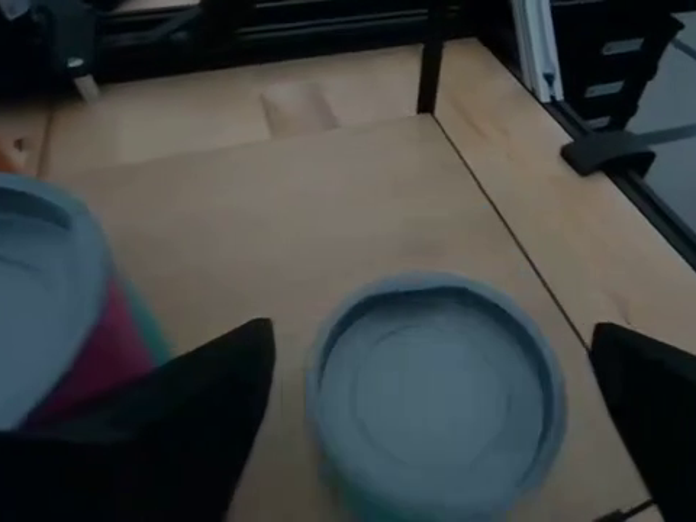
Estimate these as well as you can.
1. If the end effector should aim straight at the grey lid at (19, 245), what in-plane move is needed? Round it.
left: 3 in, up: 1 in
